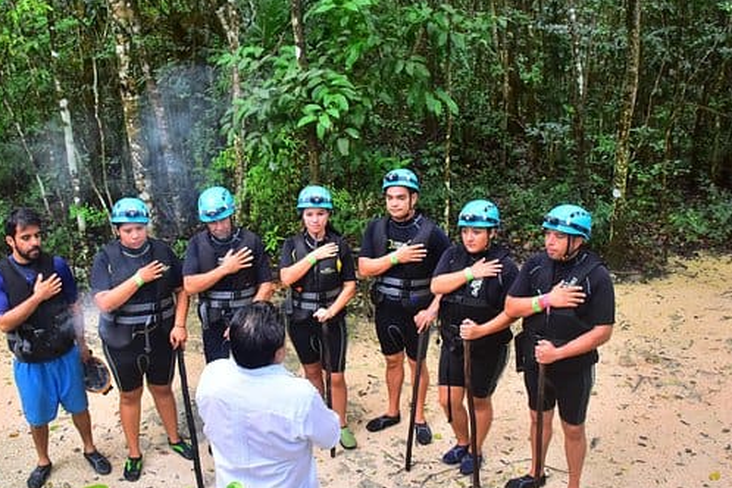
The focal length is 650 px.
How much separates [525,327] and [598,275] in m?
0.55

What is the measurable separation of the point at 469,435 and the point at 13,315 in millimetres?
3240

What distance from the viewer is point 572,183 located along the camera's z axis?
1027 cm

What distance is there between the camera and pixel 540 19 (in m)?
11.2

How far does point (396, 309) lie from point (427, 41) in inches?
134

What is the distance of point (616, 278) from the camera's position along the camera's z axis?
844cm

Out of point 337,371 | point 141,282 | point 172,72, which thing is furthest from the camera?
point 172,72

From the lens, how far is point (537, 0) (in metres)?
11.9

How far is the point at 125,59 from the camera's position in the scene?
22.2ft

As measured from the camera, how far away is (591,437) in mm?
5191

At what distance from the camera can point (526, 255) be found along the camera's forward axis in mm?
9300

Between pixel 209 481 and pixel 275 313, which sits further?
pixel 209 481

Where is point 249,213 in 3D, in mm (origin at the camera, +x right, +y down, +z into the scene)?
(-1431, -368, 7880)

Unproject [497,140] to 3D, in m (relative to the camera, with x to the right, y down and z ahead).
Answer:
(2.42, -1.92, 12.19)

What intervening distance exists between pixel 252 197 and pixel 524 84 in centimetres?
698

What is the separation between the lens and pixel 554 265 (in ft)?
12.9

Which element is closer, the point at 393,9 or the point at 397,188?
the point at 397,188

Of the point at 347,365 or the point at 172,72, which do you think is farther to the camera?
the point at 172,72

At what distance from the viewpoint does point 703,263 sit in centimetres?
892

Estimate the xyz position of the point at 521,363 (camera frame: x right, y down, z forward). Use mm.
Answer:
(989, 768, 4231)

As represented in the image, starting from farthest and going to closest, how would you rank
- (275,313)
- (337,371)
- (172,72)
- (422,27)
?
(172,72)
(422,27)
(337,371)
(275,313)

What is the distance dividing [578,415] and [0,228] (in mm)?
8815

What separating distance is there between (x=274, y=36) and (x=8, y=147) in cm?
576
